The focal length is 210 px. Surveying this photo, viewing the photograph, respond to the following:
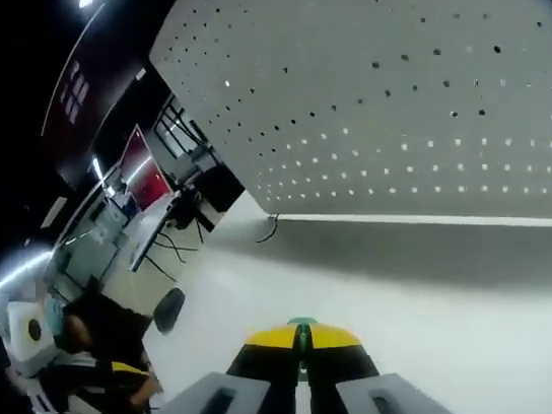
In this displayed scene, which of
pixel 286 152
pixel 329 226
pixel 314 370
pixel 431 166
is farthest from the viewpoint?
pixel 329 226

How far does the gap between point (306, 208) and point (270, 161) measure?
0.09 m

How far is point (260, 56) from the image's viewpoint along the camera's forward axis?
17.2 cm

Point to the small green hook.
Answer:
(302,325)

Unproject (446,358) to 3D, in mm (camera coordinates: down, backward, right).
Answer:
(121, -97, 134)

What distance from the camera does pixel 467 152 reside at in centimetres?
12.5

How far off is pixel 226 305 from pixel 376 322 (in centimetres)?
22.4

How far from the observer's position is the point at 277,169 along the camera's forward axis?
0.956 feet

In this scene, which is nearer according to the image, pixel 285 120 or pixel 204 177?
pixel 285 120

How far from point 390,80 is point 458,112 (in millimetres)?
60

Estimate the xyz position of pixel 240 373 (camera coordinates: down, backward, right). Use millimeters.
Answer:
(55, -55, -14)

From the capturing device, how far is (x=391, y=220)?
0.792 ft

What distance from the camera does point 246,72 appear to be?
19.5 centimetres

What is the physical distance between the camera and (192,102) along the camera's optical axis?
10.78 inches

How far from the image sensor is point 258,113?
232 millimetres

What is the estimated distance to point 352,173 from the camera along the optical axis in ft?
0.74

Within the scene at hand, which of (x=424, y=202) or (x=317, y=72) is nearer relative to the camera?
(x=317, y=72)

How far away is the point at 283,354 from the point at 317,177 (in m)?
0.22
